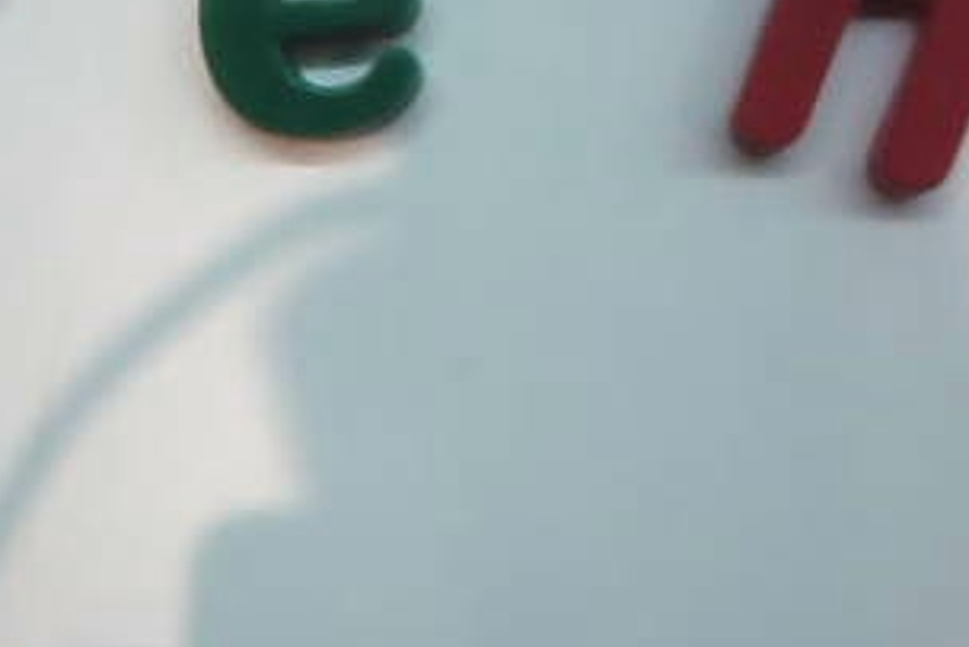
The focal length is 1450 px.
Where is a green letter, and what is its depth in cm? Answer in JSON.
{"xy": [256, 30], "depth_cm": 14.4}
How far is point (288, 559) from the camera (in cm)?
15.3
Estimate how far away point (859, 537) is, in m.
0.144
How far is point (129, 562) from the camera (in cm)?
15.6
